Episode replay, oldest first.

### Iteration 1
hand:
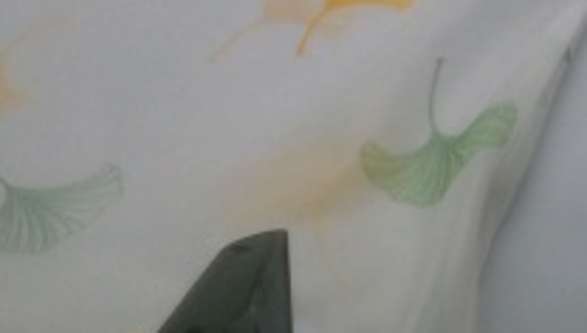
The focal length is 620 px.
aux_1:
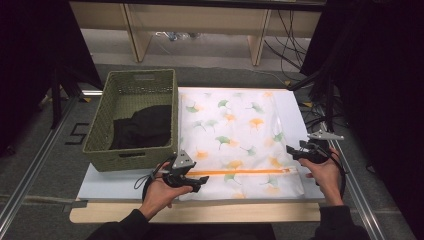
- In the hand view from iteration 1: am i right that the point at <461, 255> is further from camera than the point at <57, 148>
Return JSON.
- {"answer": false}

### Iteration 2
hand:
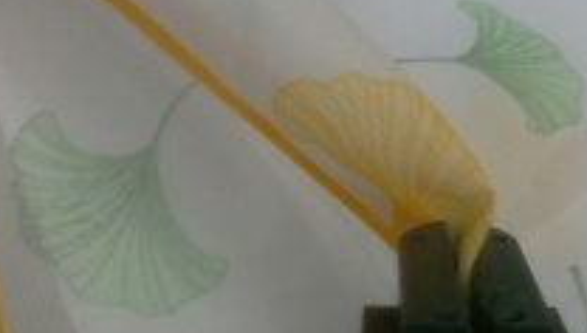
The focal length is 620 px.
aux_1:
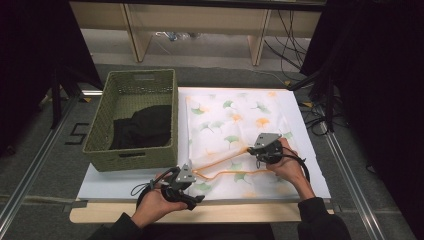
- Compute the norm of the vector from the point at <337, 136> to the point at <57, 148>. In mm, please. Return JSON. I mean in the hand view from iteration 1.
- {"answer_mm": 96}
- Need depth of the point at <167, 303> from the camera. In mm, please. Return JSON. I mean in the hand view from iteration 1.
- {"answer_mm": 177}

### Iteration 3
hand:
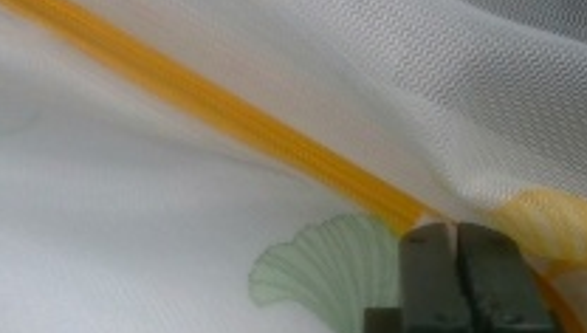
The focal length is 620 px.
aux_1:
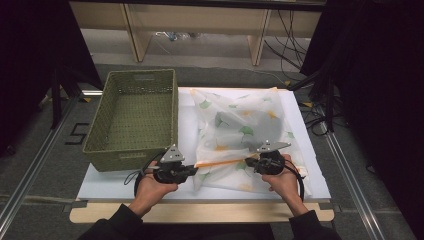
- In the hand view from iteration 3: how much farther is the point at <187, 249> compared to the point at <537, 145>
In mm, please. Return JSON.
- {"answer_mm": 41}
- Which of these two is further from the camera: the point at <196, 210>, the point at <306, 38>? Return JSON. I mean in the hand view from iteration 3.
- {"answer": "point at <196, 210>"}
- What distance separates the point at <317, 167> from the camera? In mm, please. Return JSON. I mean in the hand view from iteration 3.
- {"answer_mm": 120}
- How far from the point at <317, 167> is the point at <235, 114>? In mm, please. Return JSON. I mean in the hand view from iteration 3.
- {"answer_mm": 20}
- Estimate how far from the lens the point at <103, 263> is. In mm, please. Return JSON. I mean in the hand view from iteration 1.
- {"answer_mm": 190}
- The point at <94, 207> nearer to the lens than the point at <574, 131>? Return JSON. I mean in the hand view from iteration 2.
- {"answer": true}
